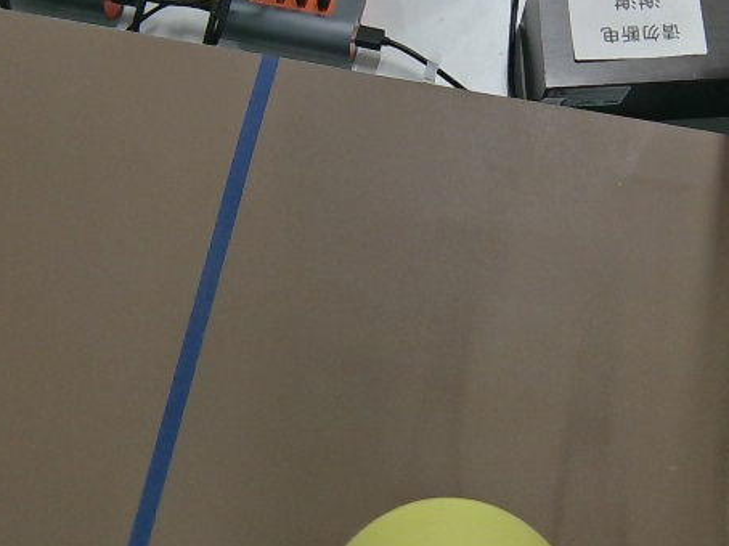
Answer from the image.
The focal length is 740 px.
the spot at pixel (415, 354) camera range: 38 centimeters.
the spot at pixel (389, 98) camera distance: 40 centimeters.
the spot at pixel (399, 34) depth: 52 centimeters.
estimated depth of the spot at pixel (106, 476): 38 centimeters.
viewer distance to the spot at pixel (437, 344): 38 centimeters.
